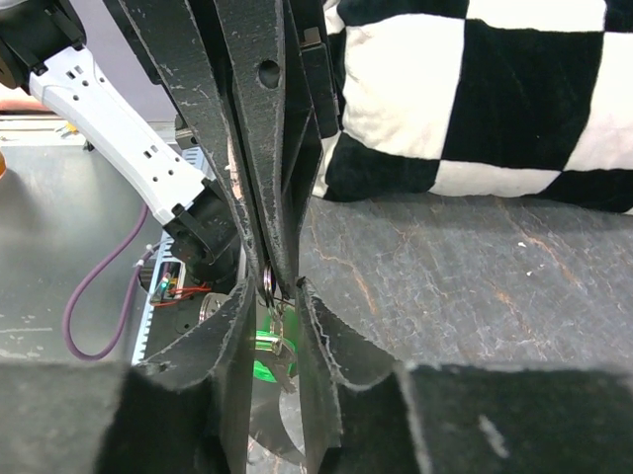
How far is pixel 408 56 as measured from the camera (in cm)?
49.2

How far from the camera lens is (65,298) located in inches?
21.35

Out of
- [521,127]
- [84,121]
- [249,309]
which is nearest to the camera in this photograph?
[249,309]

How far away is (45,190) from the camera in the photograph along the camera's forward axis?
655 millimetres

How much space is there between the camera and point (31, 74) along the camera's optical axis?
380mm

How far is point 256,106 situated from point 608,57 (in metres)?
0.496

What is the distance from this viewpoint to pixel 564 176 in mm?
561

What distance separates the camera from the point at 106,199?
64.5cm

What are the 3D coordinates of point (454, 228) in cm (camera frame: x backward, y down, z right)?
(-63.2, -1.2, 19.7)

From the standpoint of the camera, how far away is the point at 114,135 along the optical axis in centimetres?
41.5

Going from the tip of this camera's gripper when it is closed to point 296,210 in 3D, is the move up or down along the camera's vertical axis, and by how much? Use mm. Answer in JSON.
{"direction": "up", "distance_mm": 28}

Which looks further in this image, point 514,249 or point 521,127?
point 514,249

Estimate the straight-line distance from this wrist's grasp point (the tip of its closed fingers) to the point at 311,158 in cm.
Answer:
7.1

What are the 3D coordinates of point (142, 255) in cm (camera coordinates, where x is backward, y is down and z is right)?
(-58.5, 2.6, -24.5)

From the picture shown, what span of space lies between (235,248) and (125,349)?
0.189 meters

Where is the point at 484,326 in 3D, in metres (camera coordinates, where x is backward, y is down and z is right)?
(-0.544, 0.110, 0.205)

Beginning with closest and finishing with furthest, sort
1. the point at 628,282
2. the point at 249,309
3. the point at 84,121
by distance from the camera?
the point at 249,309
the point at 84,121
the point at 628,282

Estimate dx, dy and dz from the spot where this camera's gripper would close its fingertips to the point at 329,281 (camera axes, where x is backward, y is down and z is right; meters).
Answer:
(-0.426, 0.043, 0.031)

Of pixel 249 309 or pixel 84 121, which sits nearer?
pixel 249 309

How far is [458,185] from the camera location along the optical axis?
582mm

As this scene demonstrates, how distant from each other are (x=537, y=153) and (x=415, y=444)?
575 mm

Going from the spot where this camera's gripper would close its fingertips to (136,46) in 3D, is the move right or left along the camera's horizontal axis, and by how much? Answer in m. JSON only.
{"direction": "left", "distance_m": 0.050}

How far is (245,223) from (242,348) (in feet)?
0.238

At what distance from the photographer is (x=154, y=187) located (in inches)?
17.02

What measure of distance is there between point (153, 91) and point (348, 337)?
2.406 ft

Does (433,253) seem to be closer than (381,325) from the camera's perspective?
No
